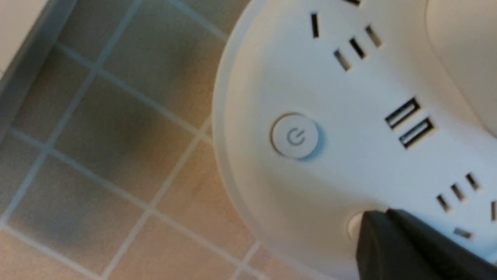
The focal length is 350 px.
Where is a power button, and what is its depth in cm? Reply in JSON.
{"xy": [295, 135], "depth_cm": 11.2}
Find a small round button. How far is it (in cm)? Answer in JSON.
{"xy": [353, 226], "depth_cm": 12.1}
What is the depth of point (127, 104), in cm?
13.8
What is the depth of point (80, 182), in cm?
14.3
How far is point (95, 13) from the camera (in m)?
0.131
